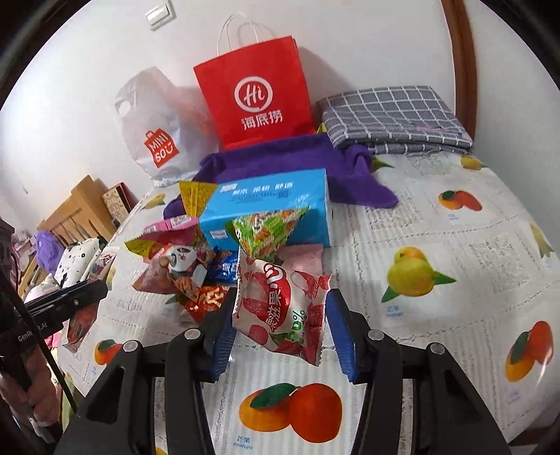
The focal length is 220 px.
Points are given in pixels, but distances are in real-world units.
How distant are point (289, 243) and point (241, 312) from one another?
0.15m

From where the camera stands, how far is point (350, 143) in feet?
1.17

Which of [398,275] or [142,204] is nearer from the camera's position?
[398,275]

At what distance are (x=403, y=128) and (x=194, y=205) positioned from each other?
40.8 centimetres

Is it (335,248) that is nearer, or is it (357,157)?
(335,248)

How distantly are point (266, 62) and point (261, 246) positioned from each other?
0.39 meters

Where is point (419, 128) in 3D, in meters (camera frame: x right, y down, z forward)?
(0.282, -0.228, 0.342)

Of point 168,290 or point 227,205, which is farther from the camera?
point 227,205

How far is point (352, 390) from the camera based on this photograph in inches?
5.14

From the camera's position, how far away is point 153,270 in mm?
205

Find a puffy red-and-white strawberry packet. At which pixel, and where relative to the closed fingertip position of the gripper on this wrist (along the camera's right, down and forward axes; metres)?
[280,308], offset (-0.003, 0.000, -0.023)

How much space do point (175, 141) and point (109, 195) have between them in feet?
1.85

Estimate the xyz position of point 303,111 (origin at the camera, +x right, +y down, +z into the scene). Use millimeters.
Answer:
(41, -275, 411)

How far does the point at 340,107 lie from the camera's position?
438 millimetres

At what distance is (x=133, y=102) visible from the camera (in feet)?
1.08

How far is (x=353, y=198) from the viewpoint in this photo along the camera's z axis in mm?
282

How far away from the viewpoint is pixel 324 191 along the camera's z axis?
228 mm

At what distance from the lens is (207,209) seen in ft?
0.85
